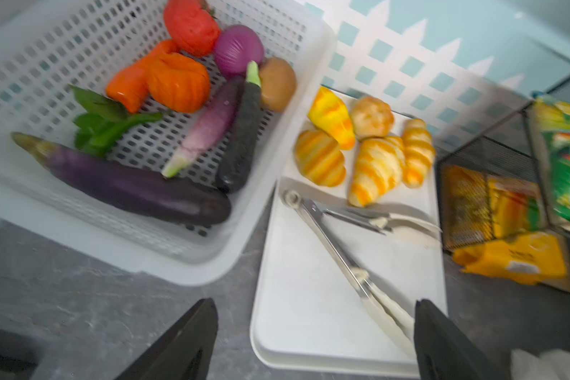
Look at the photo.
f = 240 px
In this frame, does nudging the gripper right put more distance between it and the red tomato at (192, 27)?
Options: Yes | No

Yes

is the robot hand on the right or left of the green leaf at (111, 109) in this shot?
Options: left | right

right

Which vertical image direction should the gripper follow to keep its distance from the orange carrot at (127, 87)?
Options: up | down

down

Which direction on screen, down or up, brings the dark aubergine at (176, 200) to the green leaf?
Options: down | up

up

